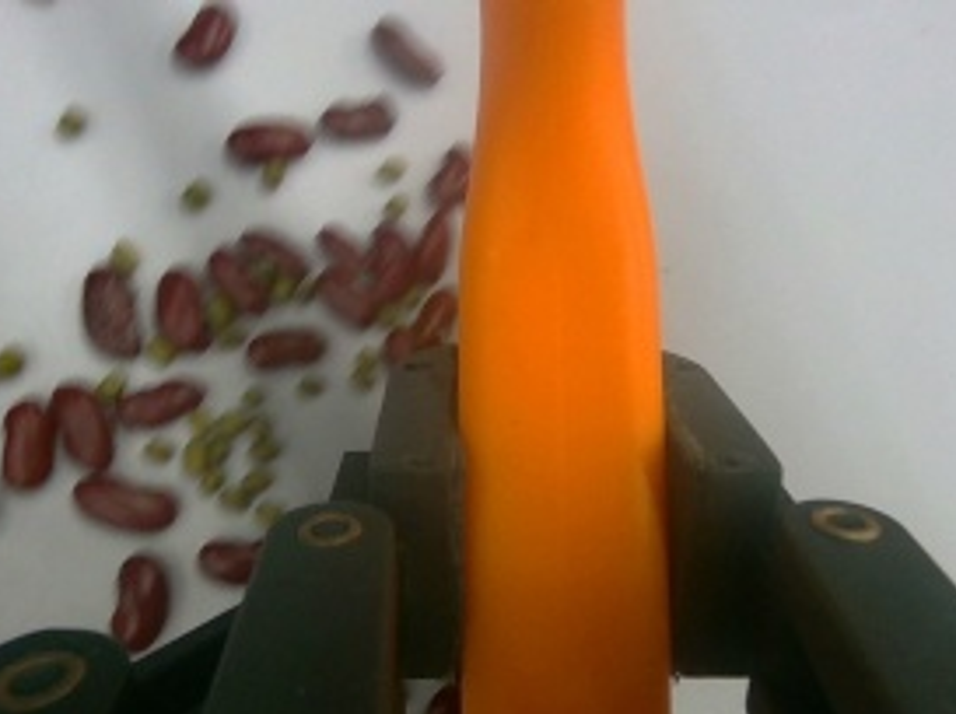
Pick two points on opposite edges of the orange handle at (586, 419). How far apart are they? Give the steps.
Actual size ≈ 1.9 cm
Opposite edges: (460, 421), (663, 419)
Apparent size = √((663 − 460)² + (421 − 419)²) = 203 px
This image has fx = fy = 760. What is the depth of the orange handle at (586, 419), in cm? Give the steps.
Distance from the camera = focal length × actual size / apparent size = 760 × 1.9 / 203 = 7.1 cm
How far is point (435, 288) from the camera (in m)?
0.16
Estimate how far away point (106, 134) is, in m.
0.14
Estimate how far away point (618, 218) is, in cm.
7.0
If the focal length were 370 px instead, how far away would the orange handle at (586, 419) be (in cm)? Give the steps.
Distance from the camera = focal length × actual size / apparent size = 370 × 1.9 / 203 = 3.5 cm
